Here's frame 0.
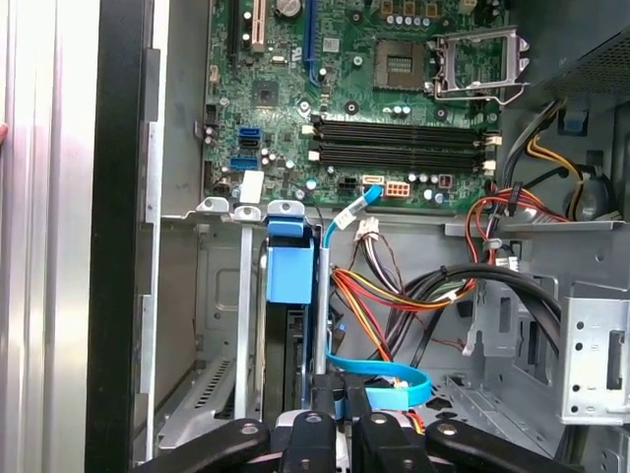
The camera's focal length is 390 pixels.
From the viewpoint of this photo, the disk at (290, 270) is 18.5 cm away.
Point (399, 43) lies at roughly 32.5 cm from the camera.
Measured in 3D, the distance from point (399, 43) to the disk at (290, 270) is 24.2 cm.
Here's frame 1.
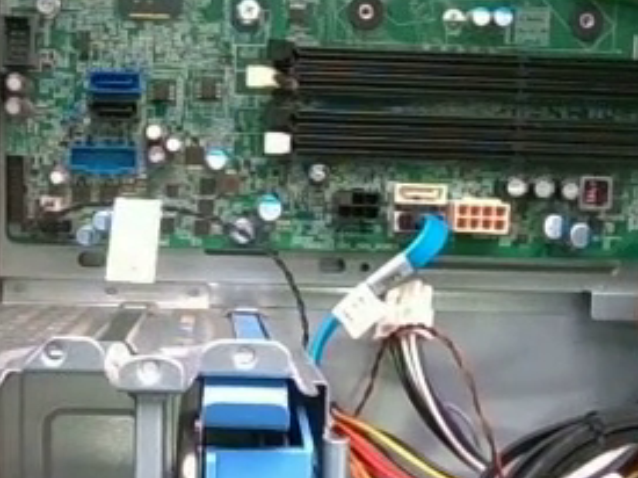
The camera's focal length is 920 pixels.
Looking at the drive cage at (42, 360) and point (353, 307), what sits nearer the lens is the drive cage at (42, 360).
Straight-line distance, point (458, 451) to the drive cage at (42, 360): 17.5 cm.
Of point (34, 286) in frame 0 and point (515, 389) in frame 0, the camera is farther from point (34, 286) in frame 0.
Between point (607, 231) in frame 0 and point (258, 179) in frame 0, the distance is 20.8 cm.
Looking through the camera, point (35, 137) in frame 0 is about 33.7 cm away.
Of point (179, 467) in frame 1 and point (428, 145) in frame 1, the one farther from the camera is point (428, 145) in frame 1.
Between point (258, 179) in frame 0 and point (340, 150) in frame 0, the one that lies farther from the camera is point (340, 150) in frame 0.
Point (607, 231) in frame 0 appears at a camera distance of 20.5 cm.
